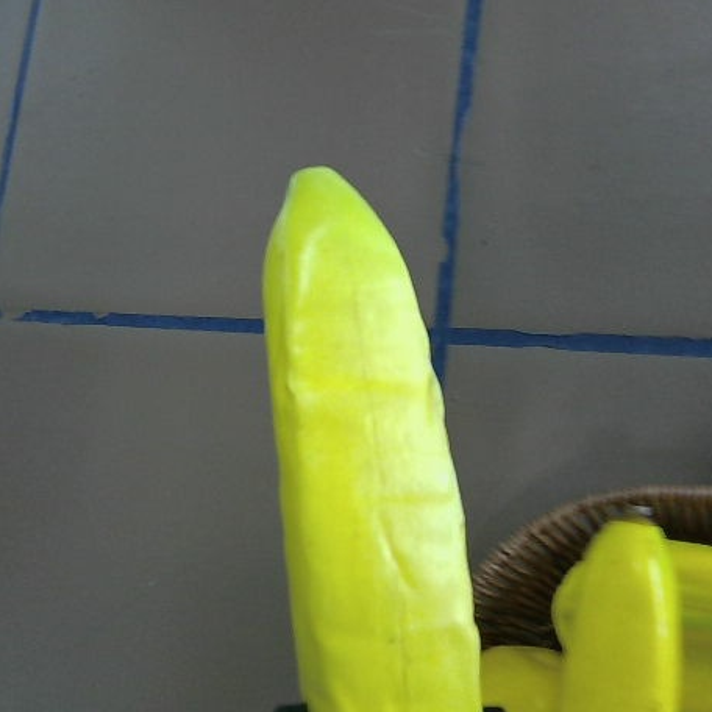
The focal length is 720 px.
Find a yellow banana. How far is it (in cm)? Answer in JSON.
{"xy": [380, 587], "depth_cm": 12.2}
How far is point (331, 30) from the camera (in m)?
0.505
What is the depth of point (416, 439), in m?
0.130
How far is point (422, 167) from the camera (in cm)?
45.7
